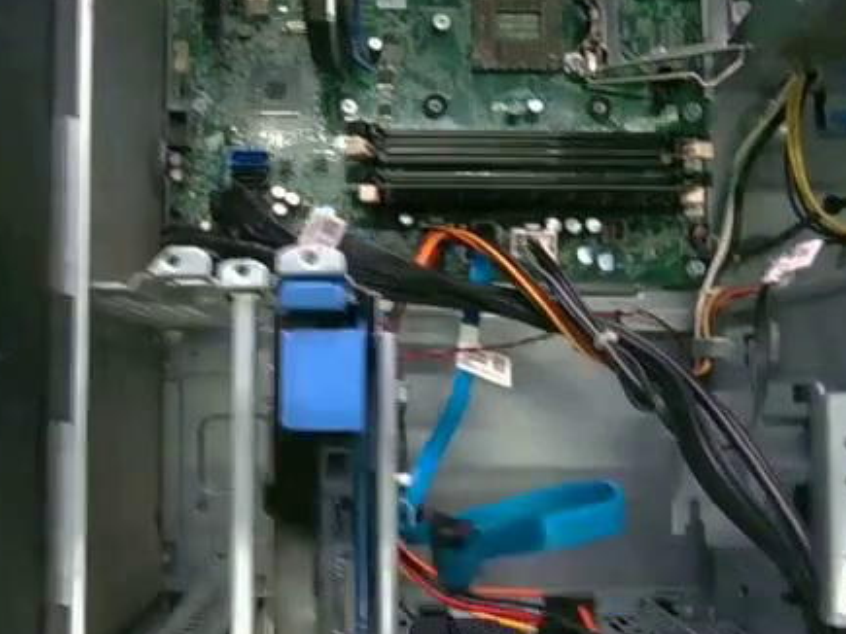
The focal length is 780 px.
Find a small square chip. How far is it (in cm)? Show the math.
Position in the image: (520, 28)
Edges: (473, 26), (563, 26)
Size in pixels = 563 − 473 = 90 px
Physical size ≈ 4.1 cm
Distance = focal length × physical size ÷ size in pixels = 780 × 4.1 ÷ 90 = 35.5 cm
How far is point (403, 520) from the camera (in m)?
0.268
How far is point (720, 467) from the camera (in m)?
0.242
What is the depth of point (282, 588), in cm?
20.3
